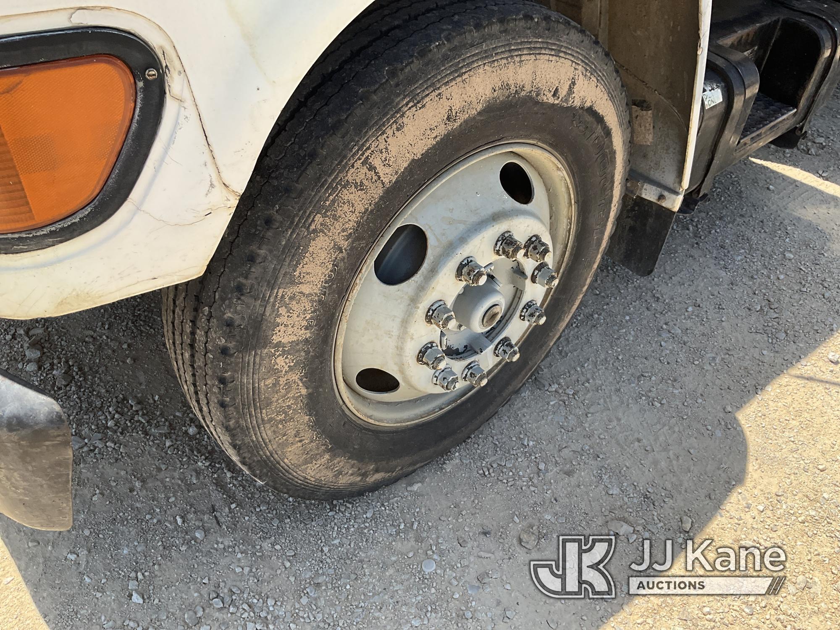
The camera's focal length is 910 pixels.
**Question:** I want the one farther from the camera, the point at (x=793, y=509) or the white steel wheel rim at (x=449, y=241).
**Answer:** the point at (x=793, y=509)

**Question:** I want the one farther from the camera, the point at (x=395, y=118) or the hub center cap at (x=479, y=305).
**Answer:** the hub center cap at (x=479, y=305)

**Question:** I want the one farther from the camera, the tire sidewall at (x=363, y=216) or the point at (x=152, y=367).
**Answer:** the point at (x=152, y=367)

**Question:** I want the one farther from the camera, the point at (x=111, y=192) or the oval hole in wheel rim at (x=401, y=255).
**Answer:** the oval hole in wheel rim at (x=401, y=255)

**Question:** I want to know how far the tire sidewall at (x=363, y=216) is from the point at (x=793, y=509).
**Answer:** 122.3 centimeters

